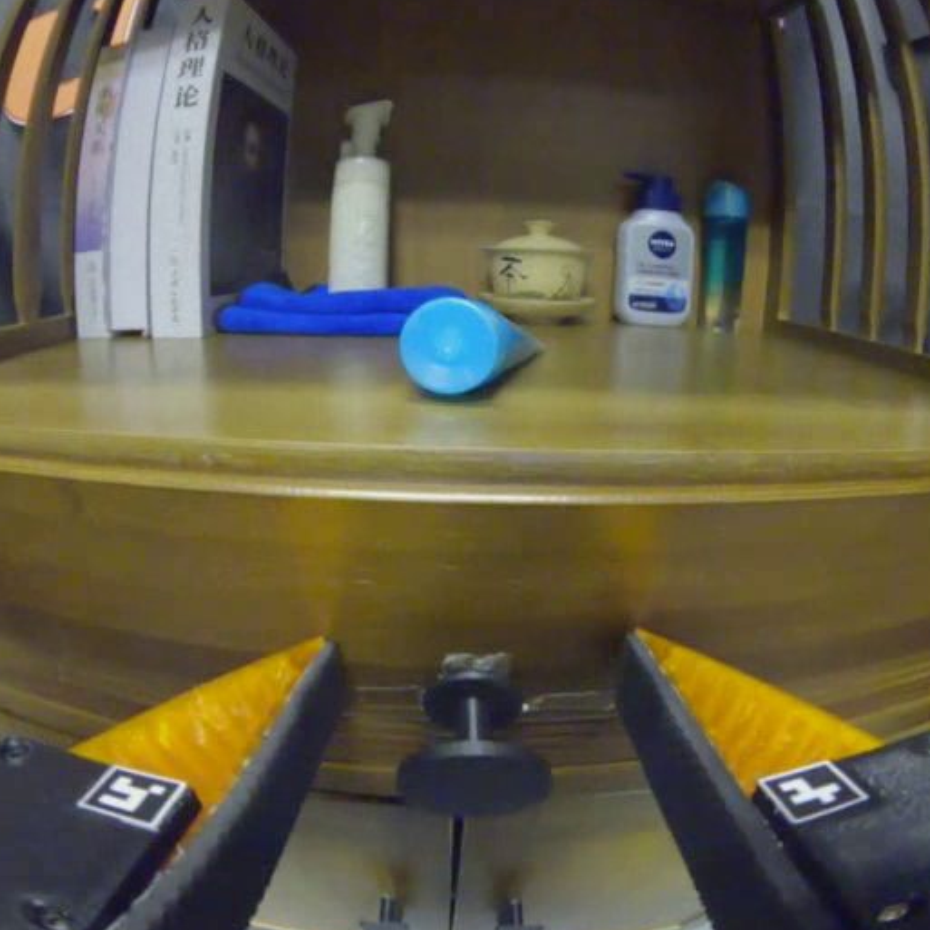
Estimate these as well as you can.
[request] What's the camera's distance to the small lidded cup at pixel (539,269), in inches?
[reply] 15.2 inches
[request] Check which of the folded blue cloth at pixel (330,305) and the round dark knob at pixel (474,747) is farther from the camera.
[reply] The folded blue cloth
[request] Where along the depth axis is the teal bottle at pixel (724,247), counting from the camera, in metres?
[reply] 0.438 metres
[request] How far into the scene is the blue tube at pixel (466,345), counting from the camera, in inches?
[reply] 6.7 inches
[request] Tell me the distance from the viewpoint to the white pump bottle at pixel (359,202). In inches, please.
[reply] 15.6 inches
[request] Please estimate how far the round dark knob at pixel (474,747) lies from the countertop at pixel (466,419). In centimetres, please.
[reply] 9.4 centimetres
